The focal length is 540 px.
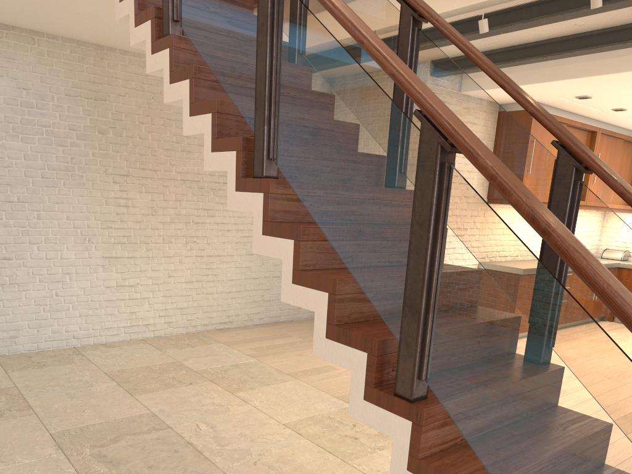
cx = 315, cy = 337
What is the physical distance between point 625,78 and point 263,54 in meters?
4.09

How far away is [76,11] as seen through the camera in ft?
13.3

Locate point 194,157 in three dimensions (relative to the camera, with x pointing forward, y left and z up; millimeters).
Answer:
(5810, 1310, 1946)

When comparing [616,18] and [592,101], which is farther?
[592,101]

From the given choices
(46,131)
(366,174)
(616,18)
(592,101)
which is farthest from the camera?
(592,101)

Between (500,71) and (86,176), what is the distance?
13.4ft

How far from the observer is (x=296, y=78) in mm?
2268

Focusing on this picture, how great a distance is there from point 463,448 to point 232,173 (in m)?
1.69

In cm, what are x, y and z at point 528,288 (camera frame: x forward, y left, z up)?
(157, -62, 14)

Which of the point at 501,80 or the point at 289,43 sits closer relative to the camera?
the point at 289,43

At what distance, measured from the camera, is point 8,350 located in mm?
5101

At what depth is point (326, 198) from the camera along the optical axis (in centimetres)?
221

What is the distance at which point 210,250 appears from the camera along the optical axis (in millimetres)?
6188

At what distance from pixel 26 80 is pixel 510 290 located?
4.86 metres

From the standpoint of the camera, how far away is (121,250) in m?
5.55

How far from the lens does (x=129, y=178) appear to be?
5431mm

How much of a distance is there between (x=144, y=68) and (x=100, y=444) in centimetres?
380

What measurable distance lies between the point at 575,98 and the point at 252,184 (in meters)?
4.92

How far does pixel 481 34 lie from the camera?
4160mm

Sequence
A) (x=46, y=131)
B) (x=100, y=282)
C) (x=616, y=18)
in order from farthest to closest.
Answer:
(x=100, y=282) > (x=46, y=131) > (x=616, y=18)

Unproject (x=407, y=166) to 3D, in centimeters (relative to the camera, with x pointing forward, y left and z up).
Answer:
(186, -32, 59)

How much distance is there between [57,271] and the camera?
521 cm

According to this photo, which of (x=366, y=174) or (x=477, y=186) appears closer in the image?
(x=366, y=174)
